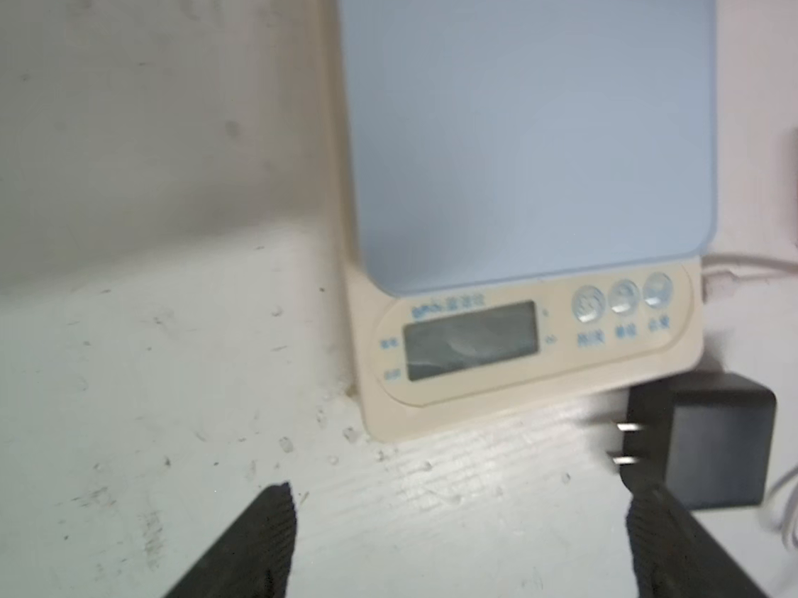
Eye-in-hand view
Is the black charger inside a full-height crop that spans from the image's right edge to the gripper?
yes

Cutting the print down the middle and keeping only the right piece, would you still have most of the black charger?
yes

